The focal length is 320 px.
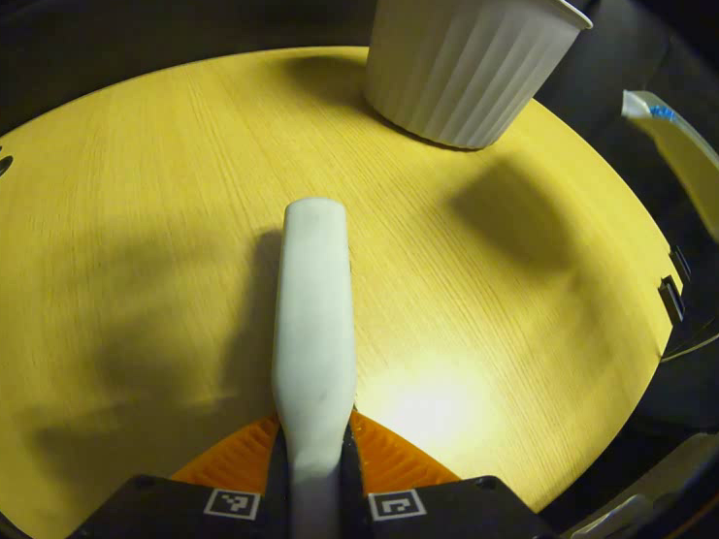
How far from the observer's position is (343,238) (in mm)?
146

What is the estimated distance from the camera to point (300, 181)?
0.215 m

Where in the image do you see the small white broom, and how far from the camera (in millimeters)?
[313, 307], 119 millimeters

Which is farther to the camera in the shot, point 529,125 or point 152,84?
point 529,125

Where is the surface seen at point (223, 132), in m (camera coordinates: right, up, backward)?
(-0.114, 0.138, -0.228)

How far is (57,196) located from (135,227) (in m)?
0.102

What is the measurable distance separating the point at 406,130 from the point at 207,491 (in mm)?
323

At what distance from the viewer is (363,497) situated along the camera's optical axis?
0.068m

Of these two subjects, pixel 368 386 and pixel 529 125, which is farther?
pixel 529 125

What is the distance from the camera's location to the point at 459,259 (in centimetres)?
21.3

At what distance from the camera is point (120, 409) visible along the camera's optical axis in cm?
11.6

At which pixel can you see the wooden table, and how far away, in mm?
(79, 307), 132 mm

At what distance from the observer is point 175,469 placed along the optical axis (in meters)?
0.108

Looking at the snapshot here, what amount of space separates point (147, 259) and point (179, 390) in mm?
95

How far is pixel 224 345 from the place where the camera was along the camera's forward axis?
0.494 feet

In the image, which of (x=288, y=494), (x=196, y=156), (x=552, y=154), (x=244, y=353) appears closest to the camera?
(x=288, y=494)

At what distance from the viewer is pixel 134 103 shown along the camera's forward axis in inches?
8.90

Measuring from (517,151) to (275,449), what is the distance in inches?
15.07

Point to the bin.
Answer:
[467, 55]

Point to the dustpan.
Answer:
[690,162]

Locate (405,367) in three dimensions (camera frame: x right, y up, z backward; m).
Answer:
(0.027, -0.063, -0.168)
